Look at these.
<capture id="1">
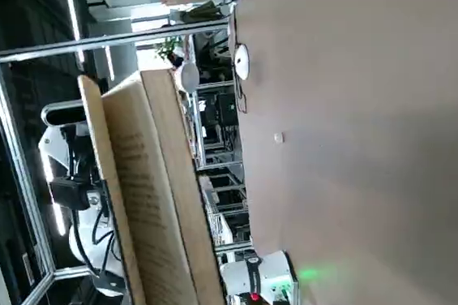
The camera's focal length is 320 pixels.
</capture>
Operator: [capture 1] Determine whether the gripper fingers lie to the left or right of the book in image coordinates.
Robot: right
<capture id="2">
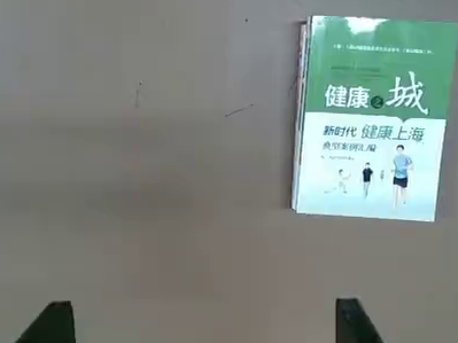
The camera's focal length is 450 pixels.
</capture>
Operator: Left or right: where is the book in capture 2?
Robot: right
